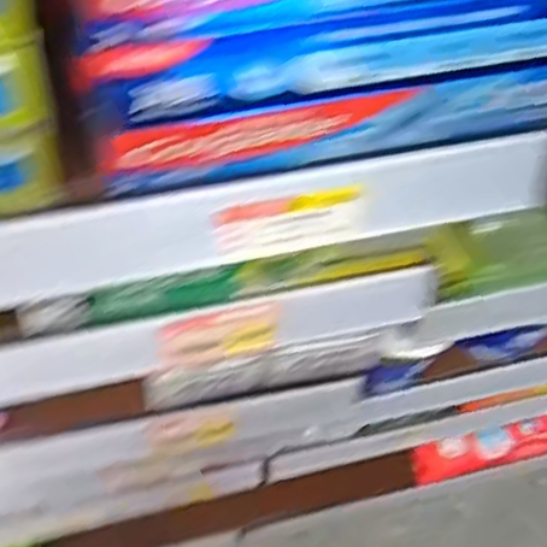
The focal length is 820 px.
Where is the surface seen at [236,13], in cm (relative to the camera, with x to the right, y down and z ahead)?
(-1.4, -9.7, 30.3)

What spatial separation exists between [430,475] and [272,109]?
4.263 feet

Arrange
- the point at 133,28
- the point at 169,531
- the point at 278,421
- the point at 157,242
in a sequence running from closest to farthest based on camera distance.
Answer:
the point at 133,28
the point at 157,242
the point at 278,421
the point at 169,531

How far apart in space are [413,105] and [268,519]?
1347mm

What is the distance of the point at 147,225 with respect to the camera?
343 millimetres

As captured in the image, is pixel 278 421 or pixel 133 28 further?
pixel 278 421

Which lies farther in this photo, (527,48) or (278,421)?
(278,421)

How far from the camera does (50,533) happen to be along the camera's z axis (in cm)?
109.4

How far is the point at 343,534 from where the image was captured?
1626 mm

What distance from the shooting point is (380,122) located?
0.344 m

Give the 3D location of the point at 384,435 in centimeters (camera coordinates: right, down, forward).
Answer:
(14.5, 21.5, 116.5)

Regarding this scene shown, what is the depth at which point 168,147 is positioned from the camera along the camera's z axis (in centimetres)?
30.4

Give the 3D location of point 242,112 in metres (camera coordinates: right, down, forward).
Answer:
(-0.012, -0.061, 0.309)

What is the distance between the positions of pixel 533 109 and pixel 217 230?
5.63 inches

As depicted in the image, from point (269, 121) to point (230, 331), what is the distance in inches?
8.00

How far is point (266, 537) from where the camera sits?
1584mm

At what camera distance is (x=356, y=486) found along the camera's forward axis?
163.9cm

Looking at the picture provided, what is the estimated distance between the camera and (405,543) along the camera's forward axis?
5.438 feet

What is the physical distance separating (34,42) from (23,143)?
0.036 meters

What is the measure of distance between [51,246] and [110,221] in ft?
0.092

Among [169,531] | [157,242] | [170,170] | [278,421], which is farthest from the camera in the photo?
[169,531]

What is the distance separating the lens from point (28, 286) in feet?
1.158
